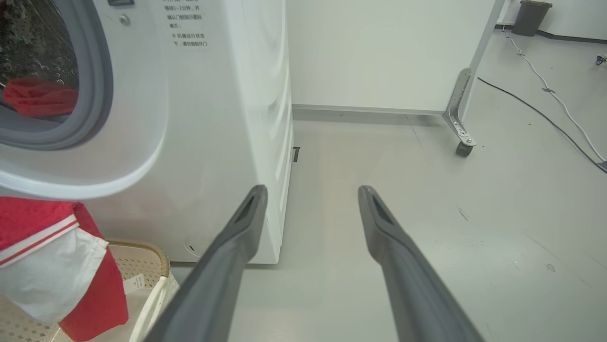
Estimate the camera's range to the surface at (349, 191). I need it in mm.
The depth is 656 millimeters.
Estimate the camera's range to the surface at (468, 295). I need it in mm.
The depth is 447 millimeters.
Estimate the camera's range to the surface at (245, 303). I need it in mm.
The depth is 440 millimeters.
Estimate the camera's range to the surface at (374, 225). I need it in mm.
The depth is 91 millimeters.
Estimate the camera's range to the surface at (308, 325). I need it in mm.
The depth is 412 millimeters.
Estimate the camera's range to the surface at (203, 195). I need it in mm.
The depth is 327 millimeters.
